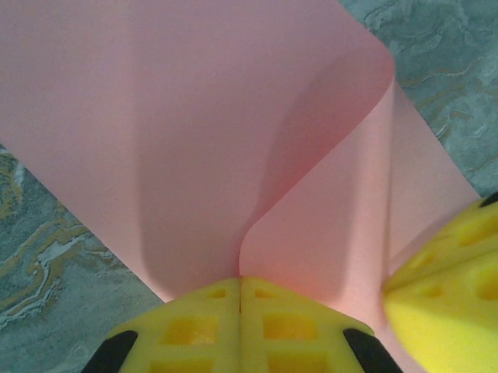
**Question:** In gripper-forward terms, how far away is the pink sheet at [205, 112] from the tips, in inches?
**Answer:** 0.8

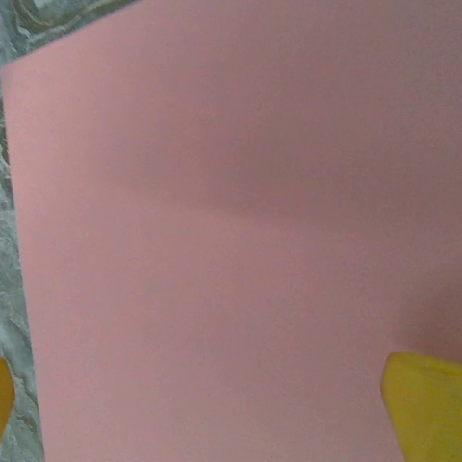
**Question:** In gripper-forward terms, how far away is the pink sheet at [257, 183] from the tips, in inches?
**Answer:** 1.8

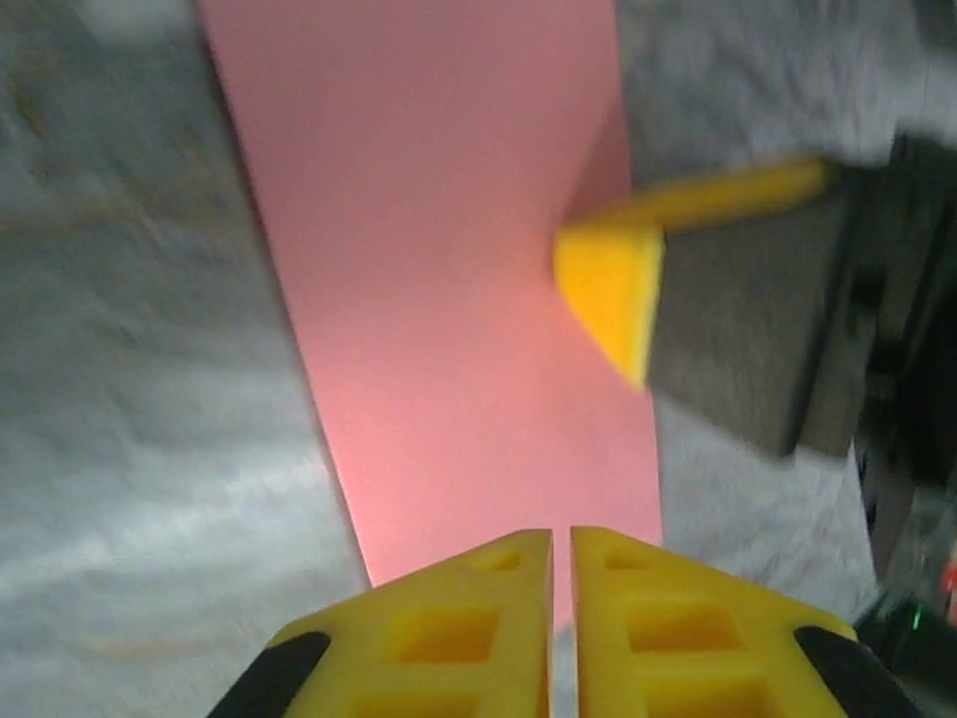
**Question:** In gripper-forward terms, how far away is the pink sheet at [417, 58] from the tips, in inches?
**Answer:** 2.9

